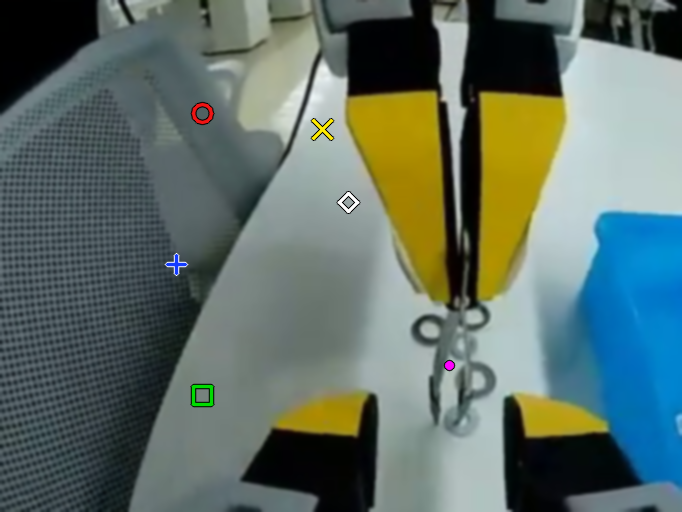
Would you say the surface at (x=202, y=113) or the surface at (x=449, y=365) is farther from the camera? surface at (x=202, y=113)
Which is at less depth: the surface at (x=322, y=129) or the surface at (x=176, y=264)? surface at (x=176, y=264)
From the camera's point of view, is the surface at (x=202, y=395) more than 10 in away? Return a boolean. false
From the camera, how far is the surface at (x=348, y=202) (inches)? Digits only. 10.9
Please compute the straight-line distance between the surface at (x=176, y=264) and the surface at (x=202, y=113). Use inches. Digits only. 4.2
